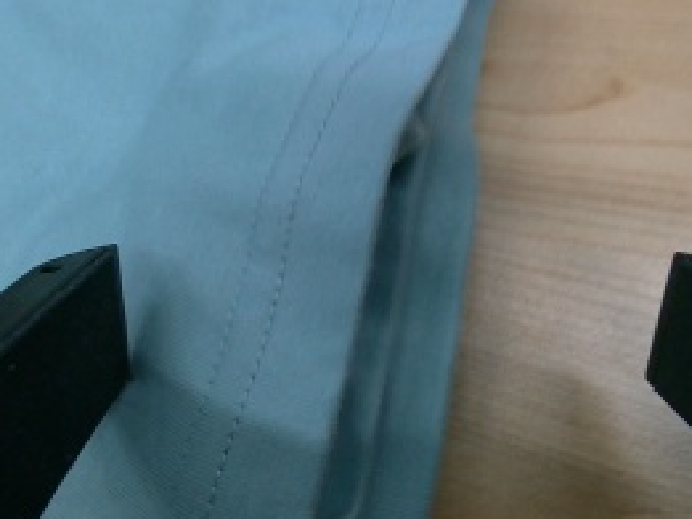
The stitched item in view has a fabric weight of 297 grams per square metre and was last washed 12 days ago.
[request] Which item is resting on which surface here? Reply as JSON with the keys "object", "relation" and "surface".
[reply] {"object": "blue fabric", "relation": "on", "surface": "wooden surface"}
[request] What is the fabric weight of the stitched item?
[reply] Its fabric weight is 297 grams per square metre.
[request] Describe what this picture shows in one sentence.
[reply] A close-up of folded blue fabric with a stitched hem lying on a light wooden surface, with black gripper fingers at the left and right edges.
[request] What's the distance between the cloth at pixel (165, 128) and the point at (579, 485) in centimetres? No need to be exact. Answer in JSON.
[reply] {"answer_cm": 11}
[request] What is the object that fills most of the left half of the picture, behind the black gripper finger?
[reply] It is a piece of blue fabric with stitched seams.
[request] Which has the larger distance to the camera, the point at (664, 33) or the cloth at pixel (165, 128)? Answer in JSON.
[reply] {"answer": "point at (664, 33)"}
